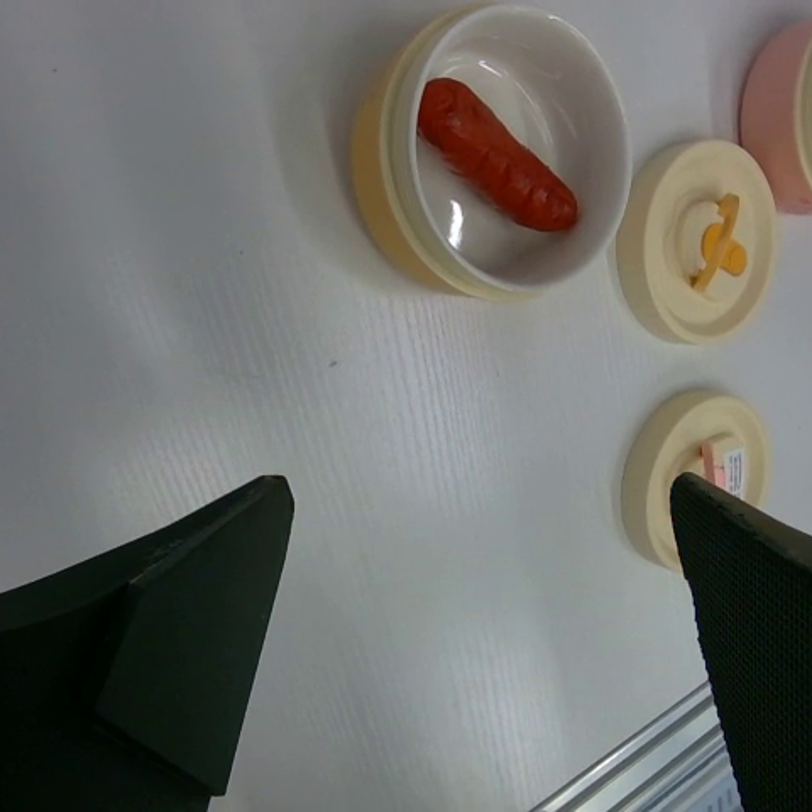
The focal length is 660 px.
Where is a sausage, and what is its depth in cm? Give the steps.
Position in the image: (459, 126)
Edges: (470, 183), (515, 139)
Span in pixels = √((515 − 470)² + (183 − 139)²) = 63 px
Real span ≈ 2.5 cm
Depth = focal length × real span / span in pixels = 660 × 2.5 / 63 = 26.2 cm
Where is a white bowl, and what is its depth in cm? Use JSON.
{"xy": [523, 60], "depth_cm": 28.1}
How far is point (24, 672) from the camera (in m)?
0.07
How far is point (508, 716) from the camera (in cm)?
37.7
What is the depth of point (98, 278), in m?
0.24
